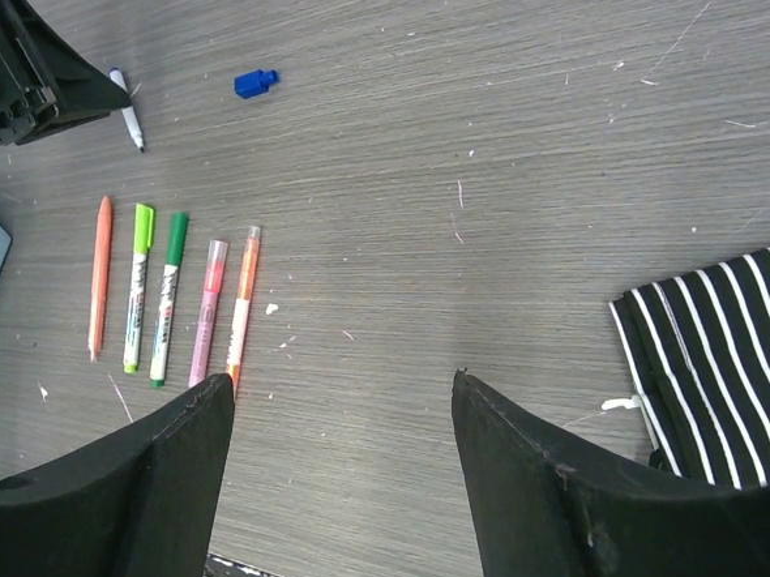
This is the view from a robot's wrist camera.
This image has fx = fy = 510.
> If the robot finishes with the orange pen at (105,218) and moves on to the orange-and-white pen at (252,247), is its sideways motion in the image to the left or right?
right
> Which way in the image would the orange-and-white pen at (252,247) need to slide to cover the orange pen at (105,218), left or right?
left
